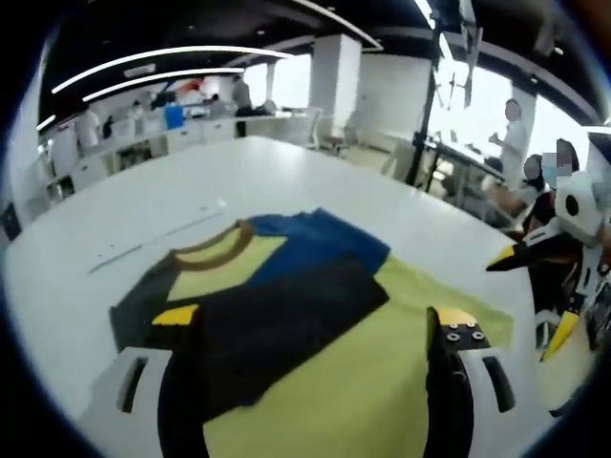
range to the spot at (406,166) ... 179 cm
more remote of the shirt at (315,382) and the spot at (172,159) ... the spot at (172,159)
distant one of the spot at (420,207), the spot at (447,85) ... the spot at (447,85)
the spot at (230,59) depth (from camera) ... 426 cm
Euclidean distance the shirt at (315,382) to the spot at (420,207) ... 41 cm
depth of the spot at (300,189) ... 43 cm
the spot at (296,212) distance from viewpoint ... 35 cm
